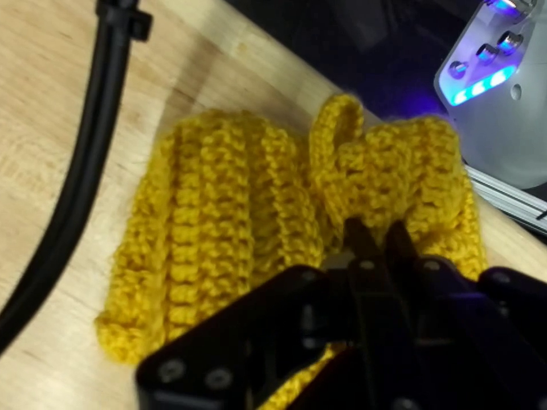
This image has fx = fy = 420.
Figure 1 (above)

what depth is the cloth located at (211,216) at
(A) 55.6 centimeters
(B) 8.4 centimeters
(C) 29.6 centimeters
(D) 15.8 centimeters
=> D
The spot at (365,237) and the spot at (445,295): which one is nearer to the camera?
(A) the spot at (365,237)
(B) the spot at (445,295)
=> B
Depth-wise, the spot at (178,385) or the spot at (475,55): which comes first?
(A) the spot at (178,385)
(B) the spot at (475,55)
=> A
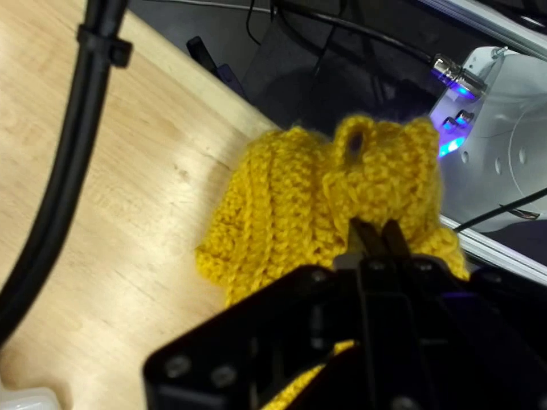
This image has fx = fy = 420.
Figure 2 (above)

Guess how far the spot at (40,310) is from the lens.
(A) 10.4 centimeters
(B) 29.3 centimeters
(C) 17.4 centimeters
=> B
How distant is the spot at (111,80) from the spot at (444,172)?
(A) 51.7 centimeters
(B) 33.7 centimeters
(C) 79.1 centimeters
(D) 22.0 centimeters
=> B
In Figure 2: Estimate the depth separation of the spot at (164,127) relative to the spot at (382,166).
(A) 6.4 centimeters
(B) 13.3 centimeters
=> B
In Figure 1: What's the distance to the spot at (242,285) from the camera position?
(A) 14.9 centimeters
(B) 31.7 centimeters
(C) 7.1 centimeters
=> A
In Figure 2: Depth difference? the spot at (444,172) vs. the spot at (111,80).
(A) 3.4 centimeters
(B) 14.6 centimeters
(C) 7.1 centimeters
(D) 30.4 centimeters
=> B
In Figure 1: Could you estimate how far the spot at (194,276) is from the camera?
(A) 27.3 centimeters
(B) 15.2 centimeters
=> B
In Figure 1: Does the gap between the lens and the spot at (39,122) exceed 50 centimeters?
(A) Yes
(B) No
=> B
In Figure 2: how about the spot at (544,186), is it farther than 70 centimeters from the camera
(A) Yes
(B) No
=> B
